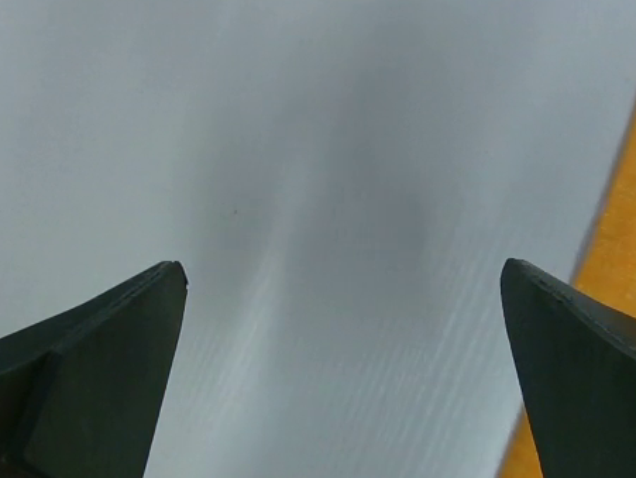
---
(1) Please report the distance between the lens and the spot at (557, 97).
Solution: 7.5 inches
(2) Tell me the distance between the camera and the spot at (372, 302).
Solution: 8.0 inches
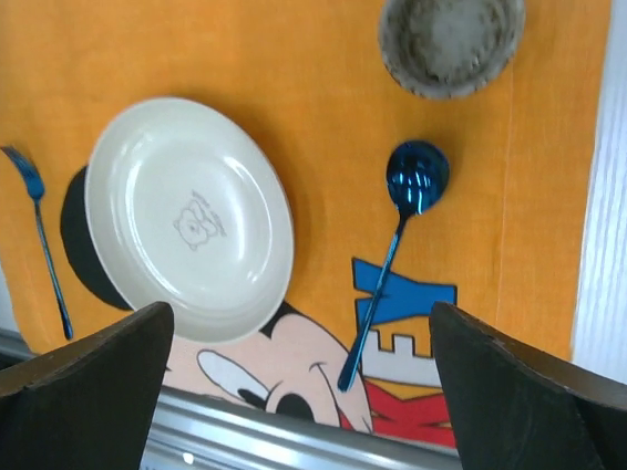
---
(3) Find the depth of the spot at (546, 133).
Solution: 9.8 inches
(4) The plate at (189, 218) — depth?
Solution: 14.2 inches
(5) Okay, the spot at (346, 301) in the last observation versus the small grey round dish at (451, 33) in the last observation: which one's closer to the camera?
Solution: the small grey round dish at (451, 33) in the last observation
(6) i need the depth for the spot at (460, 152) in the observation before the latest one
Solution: 7.7 inches
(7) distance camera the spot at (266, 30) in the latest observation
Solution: 11.7 inches
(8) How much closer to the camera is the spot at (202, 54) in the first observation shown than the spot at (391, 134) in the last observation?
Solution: 3.0 inches
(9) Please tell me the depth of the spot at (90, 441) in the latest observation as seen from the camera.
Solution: 3.6 inches
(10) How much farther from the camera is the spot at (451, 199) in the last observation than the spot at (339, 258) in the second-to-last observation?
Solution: 2.9 inches
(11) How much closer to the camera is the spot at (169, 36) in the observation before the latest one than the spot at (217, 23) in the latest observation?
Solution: 4.0 inches
